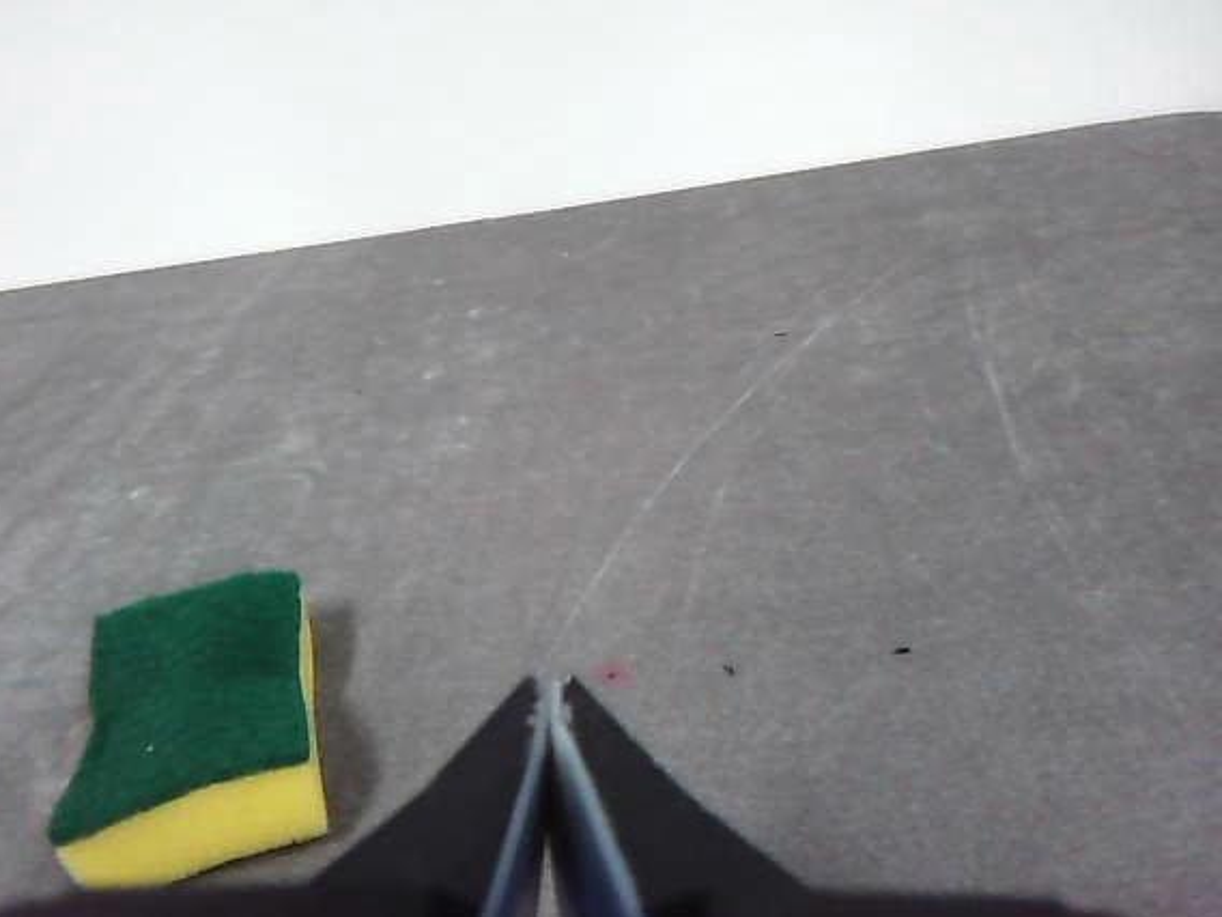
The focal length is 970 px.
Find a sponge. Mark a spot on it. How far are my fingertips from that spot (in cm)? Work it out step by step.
Where the fingertips would meet: at (549, 701), depth ≈ 13.4 cm
Sponge: at (196, 776), depth ≈ 25.6 cm
Ahead = object depth - fingertip depth = 25.6 - 13.4 = 12.2 cm
Right of the fingertips ≈ -9.3 cm
Down from the fingertips ≈ 4.3 cm
Straight-line distance = √(ahead² + right² + down²) = √(12.2² + (-9.3)² + 4.3²) = 15.9 cm
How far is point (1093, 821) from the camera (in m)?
0.242
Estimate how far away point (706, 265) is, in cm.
59.7
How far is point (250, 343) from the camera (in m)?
0.609
